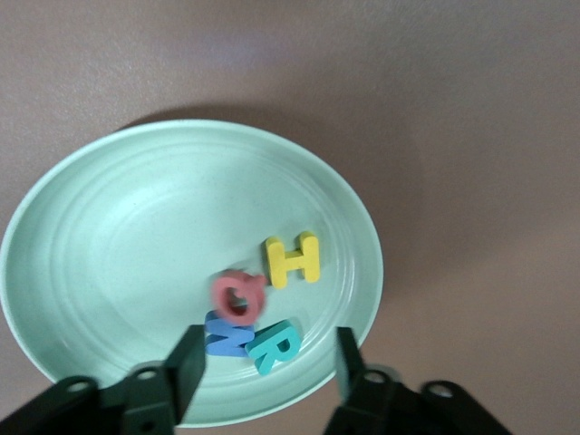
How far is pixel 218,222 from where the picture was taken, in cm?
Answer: 20.0 centimetres.
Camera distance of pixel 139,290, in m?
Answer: 0.210 metres.
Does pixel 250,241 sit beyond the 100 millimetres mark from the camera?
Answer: Yes.
